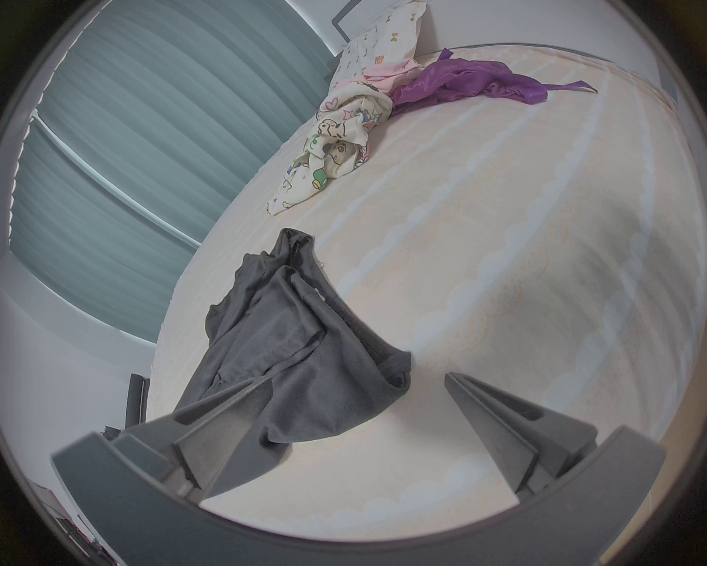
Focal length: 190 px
3D dist the point at (324, 447) to the point at (380, 414): 2.0 inches
distance from the point at (429, 275) to the point at (397, 238): 1.9 inches
the point at (235, 397) depth from viewpoint: 2.5 inches
dist the point at (219, 186) to the point at (235, 397): 64.2 inches
nearest to cam (the point at (219, 186)|the point at (324, 447)): The point at (324, 447)
sensor-to-point at (240, 203) distance: 29.1 inches
nearer item, the point at (380, 414) vs the point at (397, 238): The point at (380, 414)
